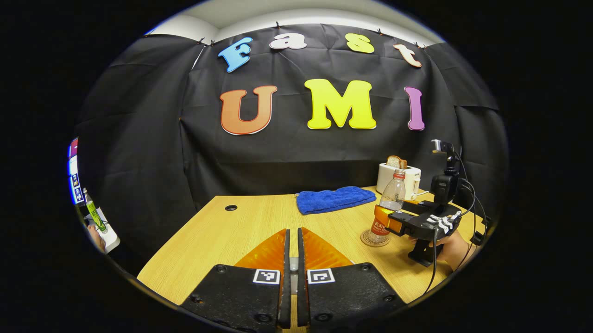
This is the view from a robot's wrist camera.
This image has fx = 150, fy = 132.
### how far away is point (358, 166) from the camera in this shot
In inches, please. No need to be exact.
roughly 26in

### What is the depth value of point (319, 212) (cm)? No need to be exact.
roughly 51cm

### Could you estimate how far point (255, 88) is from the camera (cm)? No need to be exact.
roughly 63cm

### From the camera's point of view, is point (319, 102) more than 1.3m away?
no

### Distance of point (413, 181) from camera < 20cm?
no

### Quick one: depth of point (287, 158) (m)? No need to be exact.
roughly 0.66m

